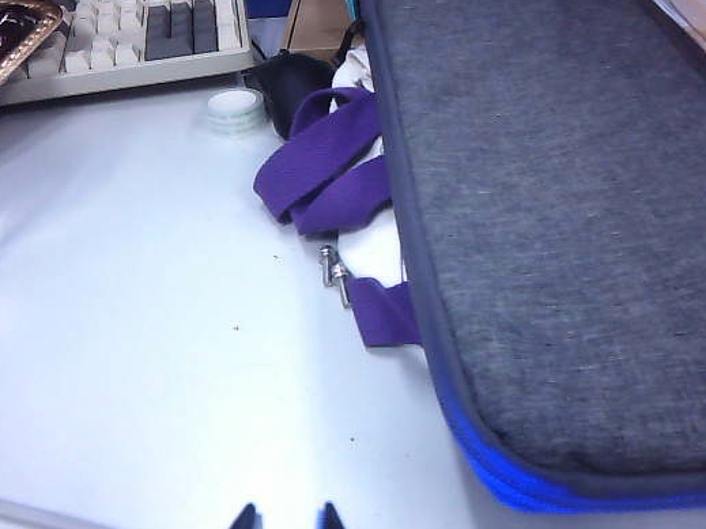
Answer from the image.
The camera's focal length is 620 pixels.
Query: what is distance of the table @ [148, 346] to the camera
Give it in cm. Just the number.
Result: 29.3
Query: How far away does point [17, 324] sit from the point where this was shot? Give it in cm. Just the number.
Result: 30.8
Query: how far away is point [385, 472] from the camera in this shot
Give it in cm. Just the number.
Result: 23.7
Query: From where this photo was taken, how far away is point [680, 441]? Give it in cm. Just the number.
Result: 17.4
Query: Range to point [320, 235]? Give it in cm. Just the number.
Result: 34.9
Query: What's the depth of point [464, 359] in this frame? Give it in cm. Just the number.
Result: 19.8
Query: For this image, determine the depth of point [188, 140]. Give it in cm. Just the number.
Result: 44.2
